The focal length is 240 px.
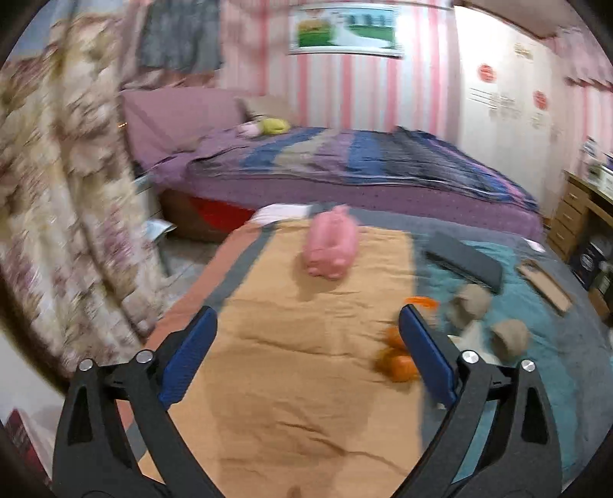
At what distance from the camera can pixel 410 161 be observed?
93.3cm

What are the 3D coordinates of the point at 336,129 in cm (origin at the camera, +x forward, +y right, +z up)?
(211.3, 29.7, 111.3)

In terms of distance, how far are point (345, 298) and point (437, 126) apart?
2.812m

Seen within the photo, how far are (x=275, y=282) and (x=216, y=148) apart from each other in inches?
43.78

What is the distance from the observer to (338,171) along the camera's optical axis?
2.951ft

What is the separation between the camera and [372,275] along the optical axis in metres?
0.324

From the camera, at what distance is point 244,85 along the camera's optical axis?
227.3 cm

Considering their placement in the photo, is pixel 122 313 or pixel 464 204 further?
pixel 464 204

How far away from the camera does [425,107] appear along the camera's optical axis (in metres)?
2.140

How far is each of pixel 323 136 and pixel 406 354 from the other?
1631mm

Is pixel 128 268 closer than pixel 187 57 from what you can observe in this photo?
Yes

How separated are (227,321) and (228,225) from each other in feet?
3.113

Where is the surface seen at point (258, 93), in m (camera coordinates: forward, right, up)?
(2.525, -0.608, 1.900)

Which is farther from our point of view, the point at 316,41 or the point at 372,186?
the point at 316,41

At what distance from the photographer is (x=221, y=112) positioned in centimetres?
183.5

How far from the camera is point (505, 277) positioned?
11.82 inches

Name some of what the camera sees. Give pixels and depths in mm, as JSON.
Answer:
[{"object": "orange cloth", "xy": [314, 345], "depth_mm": 227}, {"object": "pink plush toy", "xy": [331, 245], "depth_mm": 294}, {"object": "orange wrapper", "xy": [399, 364], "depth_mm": 187}]

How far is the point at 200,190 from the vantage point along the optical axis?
3.497ft
